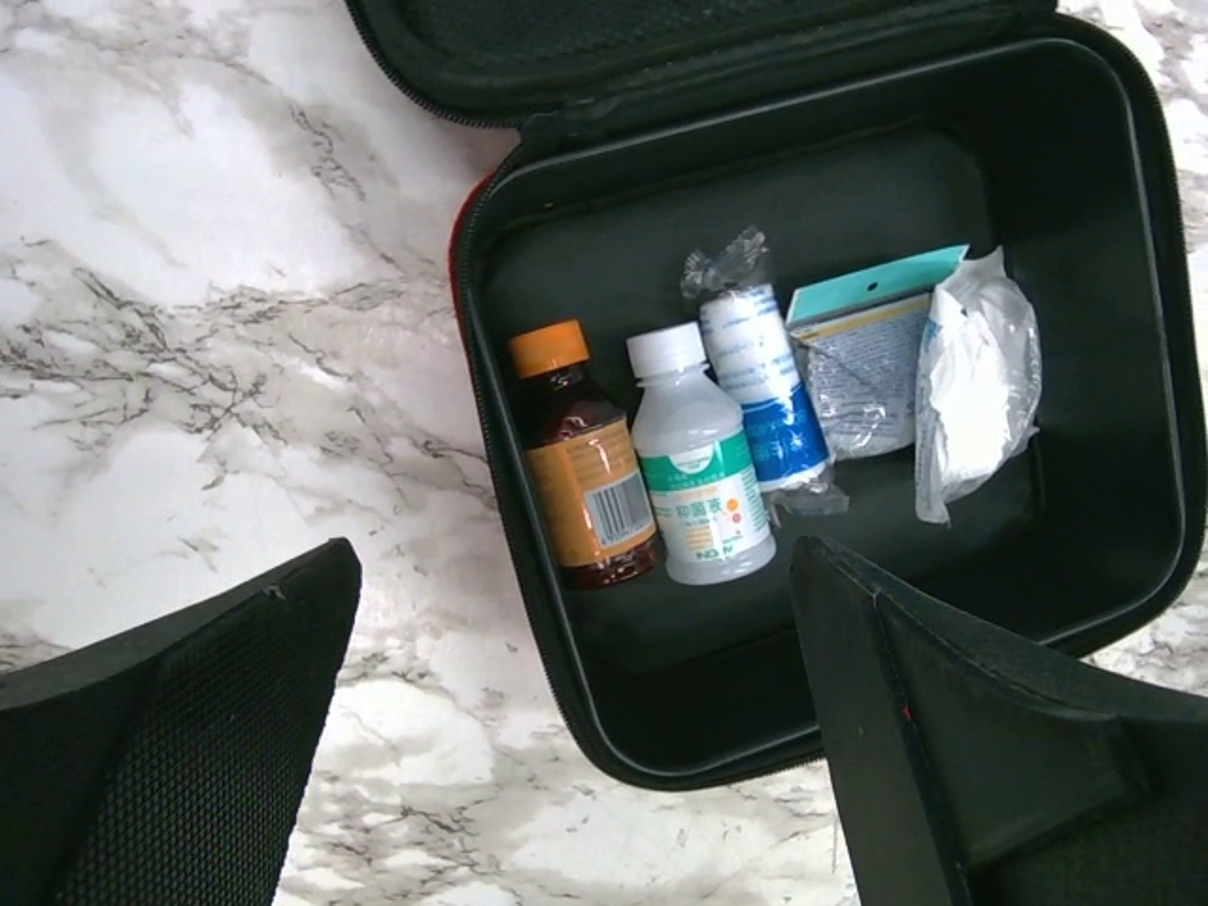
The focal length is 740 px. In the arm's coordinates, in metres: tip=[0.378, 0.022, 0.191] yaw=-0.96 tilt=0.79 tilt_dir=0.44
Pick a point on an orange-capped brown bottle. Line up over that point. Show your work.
Orange-capped brown bottle: at (582, 472)
Going straight down, the gripper lands at: (537, 490)
Offset right in the image ~ 0.018 m
Offset up in the image ~ 0.002 m
Image right, in the arm's axes = (cos(yaw), sin(yaw)) = (cos(-0.96), sin(-0.96)) = (0.574, -0.819)
Image up, in the arm's axes = (-sin(yaw), cos(yaw)) = (0.819, 0.574)
Move = offset right * image right + offset up * image up = 0.018 * (0.574, -0.819) + 0.002 * (0.819, 0.574) = (0.012, -0.014) m
New position = tip + move = (0.378, 0.022) + (0.012, -0.014) = (0.390, 0.008) m
Distance to move = sqrt(0.012**2 + (-0.014)**2) = 0.018 m
Lined up before the move (within 0.02 m)? 0.018 < 0.02, so yes
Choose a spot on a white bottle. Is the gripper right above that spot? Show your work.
White bottle: at (699, 469)
Going straight down, the gripper lands at: (537, 490)
Offset right in the image ~ 0.063 m
Offset up in the image ~ 0.002 m
Image right, in the arm's axes = (cos(yaw), sin(yaw)) = (cos(-0.96), sin(-0.96)) = (0.574, -0.819)
Image up, in the arm's axes = (-sin(yaw), cos(yaw)) = (0.819, 0.574)
Move = offset right * image right + offset up * image up = 0.063 * (0.574, -0.819) + 0.002 * (0.819, 0.574) = (0.038, -0.050) m
New position = tip + move = (0.378, 0.022) + (0.038, -0.050) = (0.416, -0.028) m
Distance to move = sqrt(0.038**2 + (-0.050)**2) = 0.063 m
Lined up (within 0.02 m)? 0.063 >= 0.02, so no
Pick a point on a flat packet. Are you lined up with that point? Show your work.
Flat packet: at (859, 369)
Going straight down, the gripper lands at: (537, 490)
Offset right in the image ~ 0.137 m
Offset up in the image ~ 0.041 m
Image right, in the arm's axes = (cos(yaw), sin(yaw)) = (cos(-0.96), sin(-0.96)) = (0.574, -0.819)
Image up, in the arm's axes = (-sin(yaw), cos(yaw)) = (0.819, 0.574)
Move = offset right * image right + offset up * image up = 0.137 * (0.574, -0.819) + 0.041 * (0.819, 0.574) = (0.112, -0.089) m
New position = tip + move = (0.378, 0.022) + (0.112, -0.089) = (0.490, -0.067) m
Distance to move = sqrt(0.112**2 + (-0.089)**2) = 0.143 m
Lined up (within 0.02 m)? 0.143 >= 0.02, so no
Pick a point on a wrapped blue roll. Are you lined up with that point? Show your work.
Wrapped blue roll: at (759, 378)
Going straight down, the gripper lands at: (537, 490)
Offset right in the image ~ 0.092 m
Offset up in the image ~ 0.037 m
Image right, in the arm's axes = (cos(yaw), sin(yaw)) = (cos(-0.96), sin(-0.96)) = (0.574, -0.819)
Image up, in the arm's axes = (-sin(yaw), cos(yaw)) = (0.819, 0.574)
Move = offset right * image right + offset up * image up = 0.092 * (0.574, -0.819) + 0.037 * (0.819, 0.574) = (0.083, -0.054) m
New position = tip + move = (0.378, 0.022) + (0.083, -0.054) = (0.461, -0.032) m
Distance to move = sqrt(0.083**2 + (-0.054)**2) = 0.099 m
Lined up (within 0.02 m)? 0.099 >= 0.02, so no
